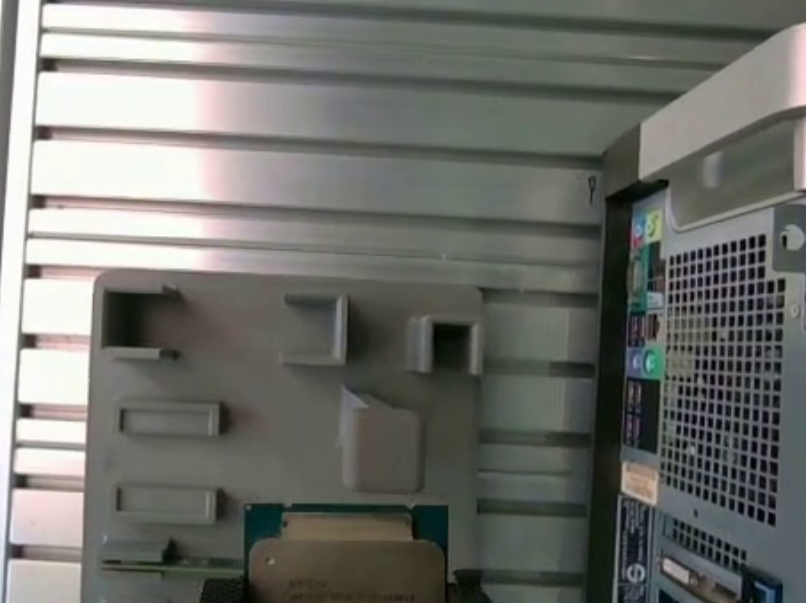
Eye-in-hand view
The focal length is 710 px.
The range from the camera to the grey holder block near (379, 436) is 25.4 centimeters.
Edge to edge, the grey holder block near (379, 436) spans 3.1 centimeters.
